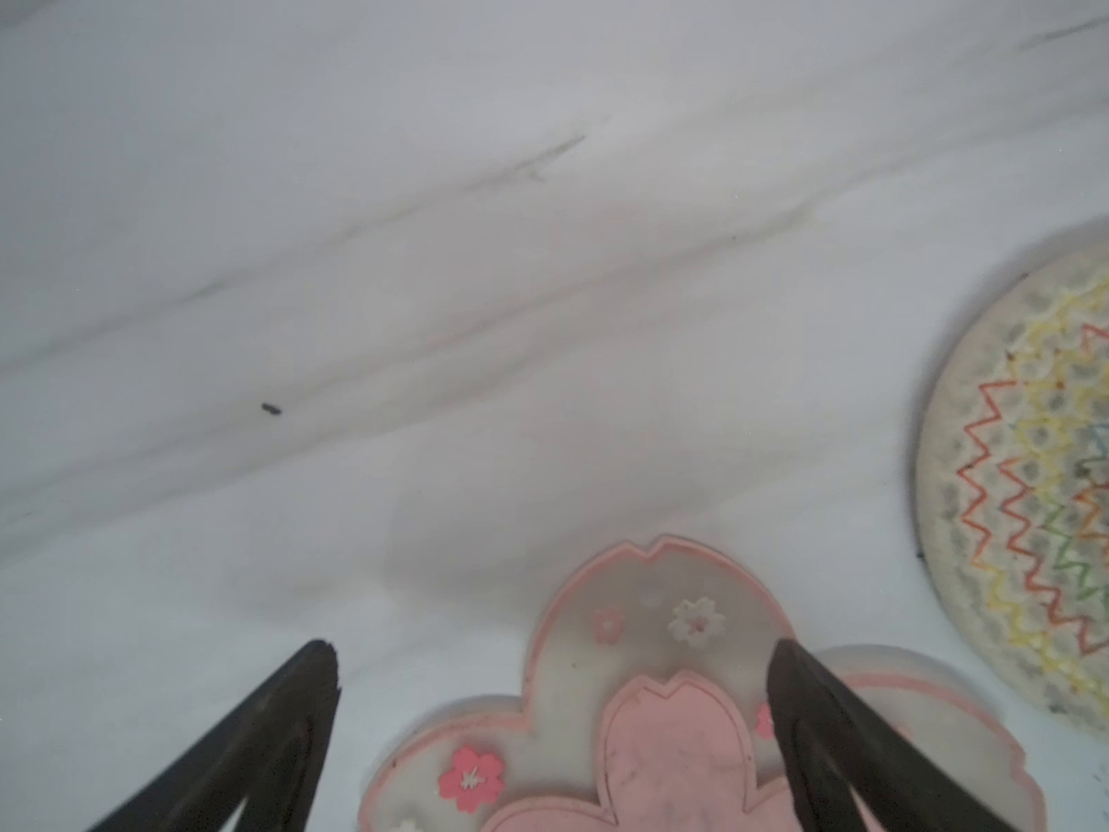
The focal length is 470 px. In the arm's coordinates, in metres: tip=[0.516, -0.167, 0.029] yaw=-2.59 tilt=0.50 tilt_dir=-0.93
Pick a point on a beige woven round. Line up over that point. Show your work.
Beige woven round: at (1069, 469)
Spot straight below the gripper: (552, 631)
Gap right in the image ≈ 0.117 m
Gap up in the image ≈ 0.037 m
Image right, in the arm's axes = (cos(yaw), sin(yaw)) = (cos(-2.59), sin(-2.59)) = (-0.852, -0.524)
Image up, in the arm's axes = (-sin(yaw), cos(yaw)) = (0.524, -0.852)
Move = gap right × image right + gap up × image up = 0.117 × (-0.852, -0.524) + 0.037 × (0.524, -0.852) = (-0.080, -0.093) m
New position = tip + move = (0.516, -0.167) + (-0.080, -0.093) = (0.436, -0.260) m
Distance to move = √((-0.080)² + (-0.093)²) = 0.123 m
Lined up already (within 0.02 m)? 0.123 ≥ 0.02, so no
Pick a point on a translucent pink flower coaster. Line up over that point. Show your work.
Translucent pink flower coaster: at (635, 743)
Spot straight below the gripper: (552, 631)
Gap right in the image ≈ 0.020 m
Gap up in the image ≈ -0.025 m
Image right, in the arm's axes = (cos(yaw), sin(yaw)) = (cos(-2.59), sin(-2.59)) = (-0.852, -0.524)
Image up, in the arm's axes = (-sin(yaw), cos(yaw)) = (0.524, -0.852)
Move = gap right × image right + gap up × image up = 0.020 × (-0.852, -0.524) + (-0.025) × (0.524, -0.852) = (-0.030, 0.011) m
New position = tip + move = (0.516, -0.167) + (-0.030, 0.011) = (0.486, -0.156) m
Distance to move = √((-0.030)² + 0.011²) = 0.032 m
Lined up already (within 0.02 m)? 0.032 ≥ 0.02, so no
